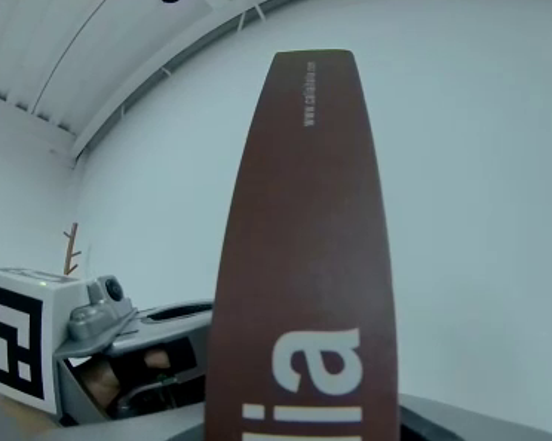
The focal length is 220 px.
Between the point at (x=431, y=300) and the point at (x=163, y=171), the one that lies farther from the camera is the point at (x=163, y=171).
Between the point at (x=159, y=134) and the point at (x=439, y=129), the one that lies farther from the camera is the point at (x=159, y=134).
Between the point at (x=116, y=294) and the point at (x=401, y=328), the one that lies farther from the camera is the point at (x=401, y=328).
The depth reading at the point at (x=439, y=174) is 502mm.
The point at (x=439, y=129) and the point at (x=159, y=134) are 1440mm apart.
